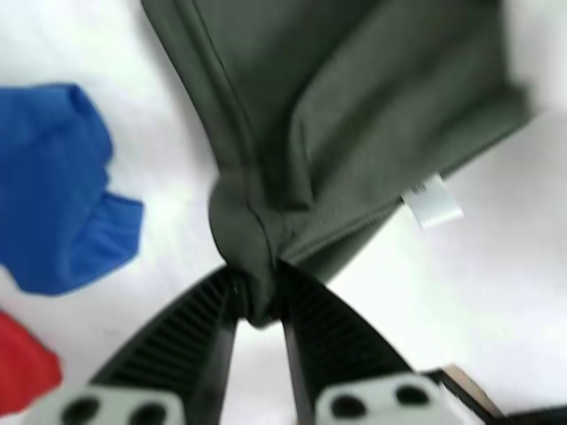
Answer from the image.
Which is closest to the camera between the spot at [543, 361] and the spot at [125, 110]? The spot at [125, 110]
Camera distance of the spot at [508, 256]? 20.0 centimetres
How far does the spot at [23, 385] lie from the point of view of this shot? 21.7 centimetres
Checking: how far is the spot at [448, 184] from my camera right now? 18.4 centimetres
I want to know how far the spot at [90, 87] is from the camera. 16.5 centimetres
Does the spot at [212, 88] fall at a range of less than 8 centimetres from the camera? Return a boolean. False
